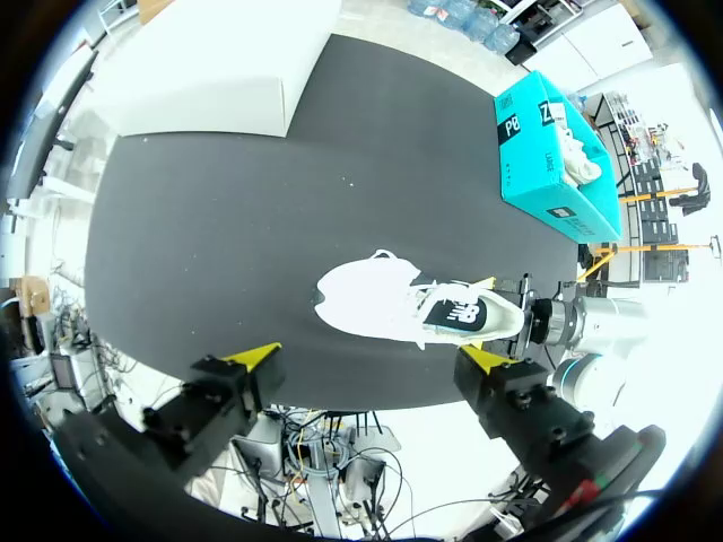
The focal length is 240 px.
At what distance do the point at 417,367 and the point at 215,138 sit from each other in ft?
1.617

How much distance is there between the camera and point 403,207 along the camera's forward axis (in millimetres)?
352

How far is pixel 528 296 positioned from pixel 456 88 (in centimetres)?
44.6

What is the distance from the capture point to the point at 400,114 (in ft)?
1.149

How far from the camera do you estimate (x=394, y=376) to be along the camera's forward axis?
1.154 ft

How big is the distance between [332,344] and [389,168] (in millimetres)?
277

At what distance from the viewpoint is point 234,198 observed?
0.289 m

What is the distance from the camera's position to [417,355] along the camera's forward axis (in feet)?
1.182

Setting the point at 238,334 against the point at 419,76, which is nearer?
the point at 238,334

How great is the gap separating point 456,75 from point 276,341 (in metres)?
0.647

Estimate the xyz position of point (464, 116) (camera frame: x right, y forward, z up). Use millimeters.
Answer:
(202, 386, 306)

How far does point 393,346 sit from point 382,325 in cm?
9.7

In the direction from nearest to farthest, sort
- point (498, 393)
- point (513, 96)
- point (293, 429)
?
point (498, 393), point (513, 96), point (293, 429)

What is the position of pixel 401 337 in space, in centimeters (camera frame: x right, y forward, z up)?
(4.2, 27.4, -8.4)

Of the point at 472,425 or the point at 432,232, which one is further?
the point at 472,425

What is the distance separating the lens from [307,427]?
89.6 centimetres

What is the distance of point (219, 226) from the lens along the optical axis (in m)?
0.285

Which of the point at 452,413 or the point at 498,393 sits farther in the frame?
the point at 452,413

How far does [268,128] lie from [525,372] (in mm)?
369

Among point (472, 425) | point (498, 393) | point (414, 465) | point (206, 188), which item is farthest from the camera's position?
point (472, 425)

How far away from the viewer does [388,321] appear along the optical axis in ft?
0.887

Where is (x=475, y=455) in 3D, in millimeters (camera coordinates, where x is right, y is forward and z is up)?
(929, 1386, -1617)

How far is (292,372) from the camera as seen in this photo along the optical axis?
313 mm
